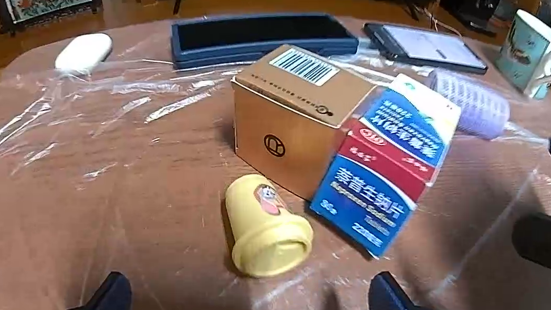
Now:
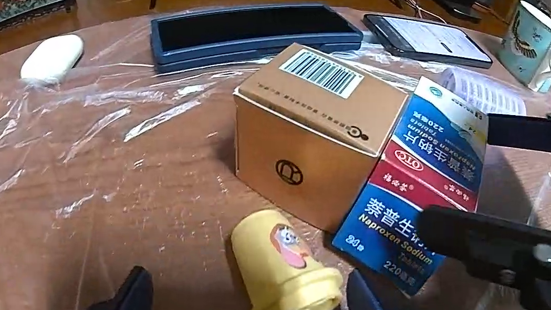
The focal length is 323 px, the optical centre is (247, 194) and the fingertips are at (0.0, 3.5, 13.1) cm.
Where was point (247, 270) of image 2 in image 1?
[234, 220]
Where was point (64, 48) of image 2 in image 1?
[95, 44]
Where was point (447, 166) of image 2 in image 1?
[408, 144]
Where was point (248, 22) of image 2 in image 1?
[259, 28]
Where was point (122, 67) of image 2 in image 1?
[146, 63]
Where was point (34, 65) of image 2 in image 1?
[68, 58]
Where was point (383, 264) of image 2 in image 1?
[352, 225]
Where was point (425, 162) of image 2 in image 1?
[387, 138]
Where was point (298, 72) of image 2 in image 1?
[284, 65]
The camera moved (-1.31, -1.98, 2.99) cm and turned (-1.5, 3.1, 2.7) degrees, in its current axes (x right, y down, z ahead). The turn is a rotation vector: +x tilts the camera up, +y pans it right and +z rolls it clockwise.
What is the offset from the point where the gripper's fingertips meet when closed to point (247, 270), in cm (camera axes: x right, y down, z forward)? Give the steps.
In image 1: (234, 220)
Lens distortion: small
Corrected for the turn = (234, 220) rotated by (1.5, -3.1, -2.7) degrees = (218, 213)
Disparity in y = 213 - 270 = -57 px
Pixels from centre = 213 - 194 = 19 px
Depth = (focal length · move down - pixels from centre · move ahead) / disparity = (323 · (-1.98) - 19 · 2.99) / (-57) = (-639.54 - 56.81) / (-57) = -696.35 / (-57) = 12.2 cm
Right of the camera = (x - centre x) · depth / focal length = (247 - 247) · 12.2 / 323 = 0.0 cm
Down from the camera = (y - centre y) · depth / focal length = (270 - 194) · 12.2 / 323 = 2.9 cm
From the fingertips = (right, down, depth) - fingertips = (0.0, 2.9, 12.2) - (0.0, 3.5, 13.1) = (0.0, -0.6, -0.9) cm
Is that point where the fingertips would close? yes
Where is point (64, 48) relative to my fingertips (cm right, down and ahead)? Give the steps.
In image 1: (95, 44)
Lens distortion: too large to triangulate
Depth by eye ≈ 20.7 cm
Right of the camera ≈ -14.5 cm
Down from the camera ≈ -11.6 cm
From the fingertips = (right, down, depth) - fingertips = (-14.5, -11.6, 20.7) - (0.0, 3.5, 13.1) = (-14.5, -15.1, 7.6) cm
Is that point where the fingertips would close? no
